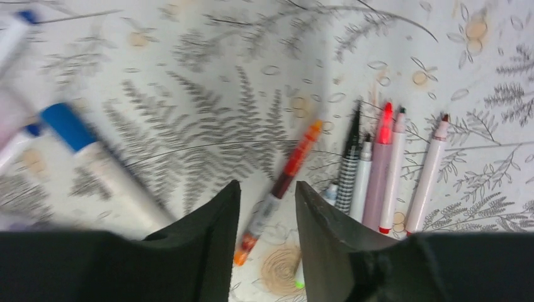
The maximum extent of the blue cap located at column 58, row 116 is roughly 3.1 cm.
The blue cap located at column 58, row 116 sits 16.4 cm from the camera.
